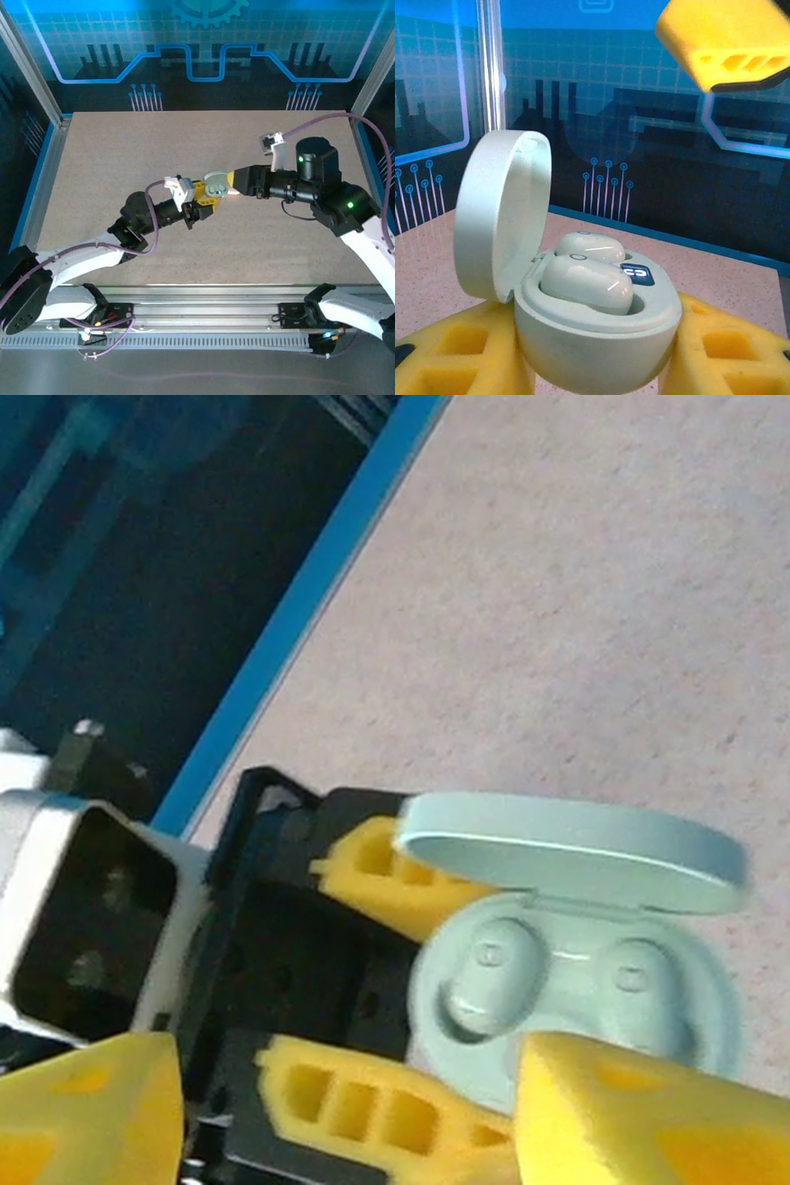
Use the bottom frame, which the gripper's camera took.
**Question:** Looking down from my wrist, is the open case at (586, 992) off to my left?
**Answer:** No

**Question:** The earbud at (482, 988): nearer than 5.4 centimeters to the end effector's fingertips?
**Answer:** No

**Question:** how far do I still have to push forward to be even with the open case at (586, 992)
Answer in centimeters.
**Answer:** 6

